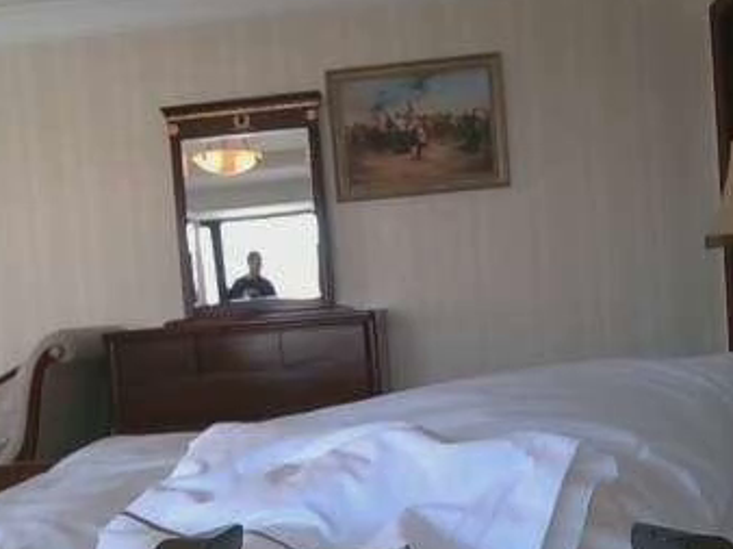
(1) What's the z-distance of the duvet at 389,500 from the camera, in metres? Reply in plain English.
Solution: Relative to the camera, the duvet at 389,500 sits at a depth of 0.66 metres.
(2) How far into the scene is the surface at 489,103, counting from the camera, in metres? Reply in plain English.
Solution: The distance between the camera and the surface at 489,103 comes out to 3.92 metres.
(3) is the surface at 649,152 further away than 2.3 metres from cam
Return a boolean.
Solution: True
(4) quick q: the surface at 133,61 under 10 metres from the cam? Return a boolean.
Solution: True
(5) The surface at 79,365 is how far from the camera, in metres? Reply in plain English.
Solution: Along the camera's viewing axis, the surface at 79,365 is 3.54 metres out.
(6) Can you estimate how far the duvet at 389,500 is from the surface at 649,152, in metres? Reply in plain English.
Solution: The actual distance between the surface at 649,152 and the duvet at 389,500 is close to 3.49 metres.
(7) Could you estimate how far the surface at 573,315 is from the camera, in metres? Reply in plain English.
Solution: The surface at 573,315 has a depth from the camera of 3.86 metres.
(8) camera to the surface at 682,87 distance pls
Measure in metres. Reply in plain English.
Solution: Along the camera's viewing axis, the surface at 682,87 is 3.83 metres out.
